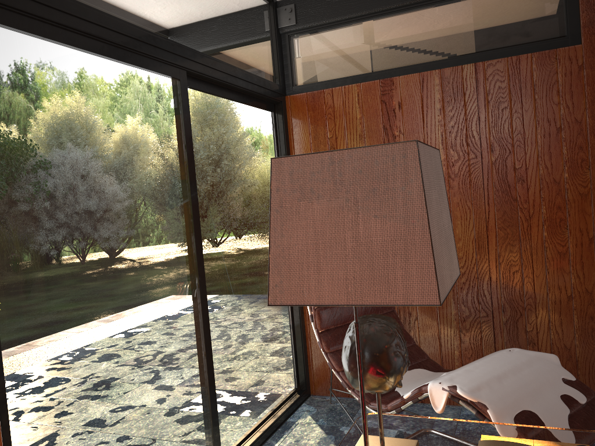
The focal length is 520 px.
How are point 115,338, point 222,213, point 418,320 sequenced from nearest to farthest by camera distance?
point 115,338 < point 222,213 < point 418,320

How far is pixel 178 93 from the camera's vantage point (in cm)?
229

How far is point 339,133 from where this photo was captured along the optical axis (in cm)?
321

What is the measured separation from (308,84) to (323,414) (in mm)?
2043

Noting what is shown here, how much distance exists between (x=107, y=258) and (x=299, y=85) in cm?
193

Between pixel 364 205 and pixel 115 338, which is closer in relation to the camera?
pixel 364 205

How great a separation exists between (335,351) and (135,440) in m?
0.99

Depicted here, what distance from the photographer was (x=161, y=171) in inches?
84.6

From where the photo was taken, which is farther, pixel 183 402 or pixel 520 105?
pixel 520 105

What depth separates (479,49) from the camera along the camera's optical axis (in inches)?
114

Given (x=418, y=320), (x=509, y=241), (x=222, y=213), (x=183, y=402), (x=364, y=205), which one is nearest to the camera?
(x=364, y=205)

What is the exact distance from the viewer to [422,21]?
9.84 ft

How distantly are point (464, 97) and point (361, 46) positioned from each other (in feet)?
2.32

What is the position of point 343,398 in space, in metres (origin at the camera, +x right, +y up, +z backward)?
(0.29, -1.13, -3.30)

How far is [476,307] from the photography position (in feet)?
9.72

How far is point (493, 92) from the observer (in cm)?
285

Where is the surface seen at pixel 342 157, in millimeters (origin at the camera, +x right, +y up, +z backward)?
(79, 116, -906)

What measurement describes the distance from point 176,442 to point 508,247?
1.99 metres

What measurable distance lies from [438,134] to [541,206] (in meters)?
0.68

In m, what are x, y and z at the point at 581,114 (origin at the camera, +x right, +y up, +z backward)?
(1.48, 0.57, -2.69)

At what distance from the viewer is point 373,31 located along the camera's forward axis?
311 cm

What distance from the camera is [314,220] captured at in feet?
3.04
